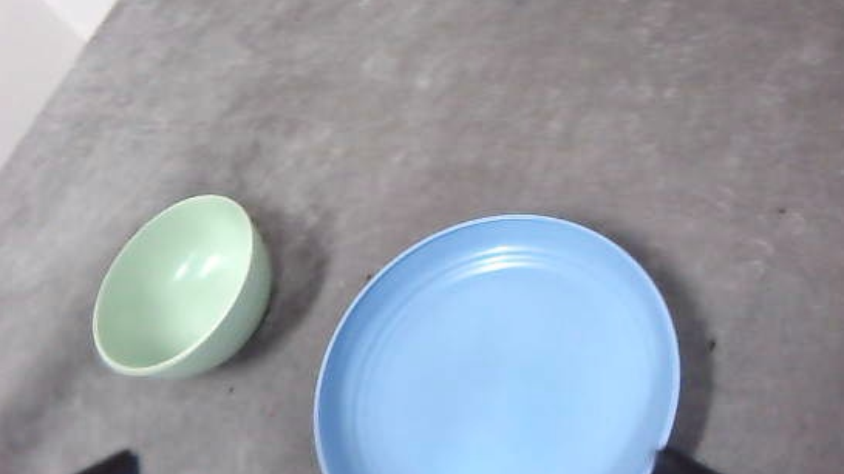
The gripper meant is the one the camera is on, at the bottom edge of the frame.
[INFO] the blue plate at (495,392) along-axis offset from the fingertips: 9in
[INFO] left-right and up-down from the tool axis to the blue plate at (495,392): 2in right and 4in down
